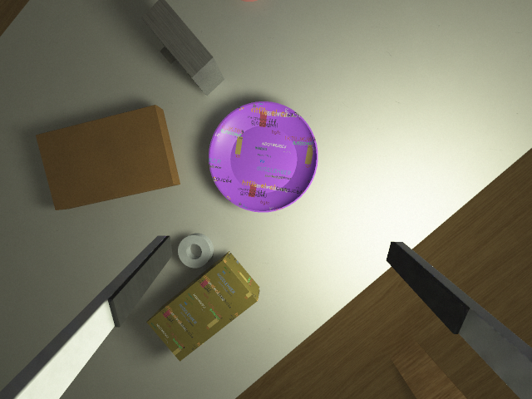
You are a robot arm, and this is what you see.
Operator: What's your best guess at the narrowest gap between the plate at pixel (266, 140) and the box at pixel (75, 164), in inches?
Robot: 3.0
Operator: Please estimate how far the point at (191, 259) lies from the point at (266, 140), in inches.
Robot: 11.1
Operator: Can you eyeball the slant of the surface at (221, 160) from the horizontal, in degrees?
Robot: 32
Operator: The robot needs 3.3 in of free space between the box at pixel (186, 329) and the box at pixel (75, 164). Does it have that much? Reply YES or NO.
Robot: YES
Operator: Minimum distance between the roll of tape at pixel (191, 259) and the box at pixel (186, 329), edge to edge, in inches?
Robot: 0.5
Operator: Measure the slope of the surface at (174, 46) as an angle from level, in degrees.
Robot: 0
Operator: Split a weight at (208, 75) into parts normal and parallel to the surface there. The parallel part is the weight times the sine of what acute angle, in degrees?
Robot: 90
